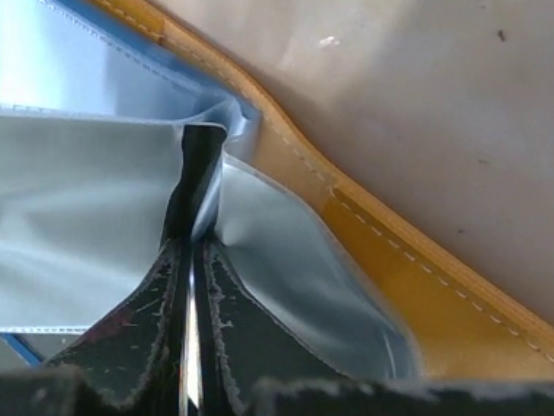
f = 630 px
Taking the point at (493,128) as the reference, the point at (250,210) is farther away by 2.7 cm.
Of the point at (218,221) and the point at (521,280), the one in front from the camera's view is the point at (521,280).
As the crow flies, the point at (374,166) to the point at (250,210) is 2.5 cm.
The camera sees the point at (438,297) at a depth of 11.0 cm.
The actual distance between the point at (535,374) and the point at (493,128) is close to 4.3 cm.
